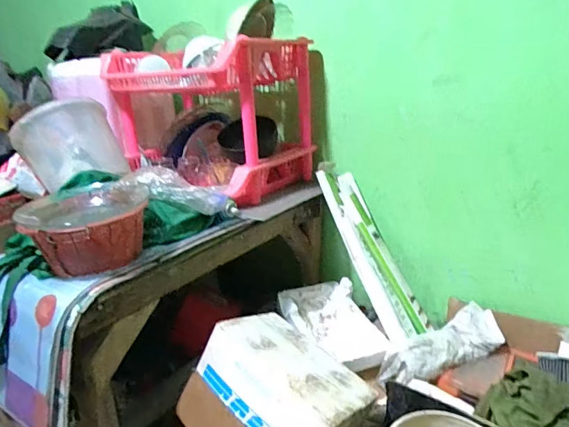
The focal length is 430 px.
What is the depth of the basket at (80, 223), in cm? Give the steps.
Endpoints: (15, 228), (148, 203)
Real size ≈ 23.2 cm
Size in the image = sqrt((148 - 15)^2 + (228 - 203)^2) = 135 px
Depth = focal length * real size / size in the image = 430 * 23.2 / 135 = 73.9 cm
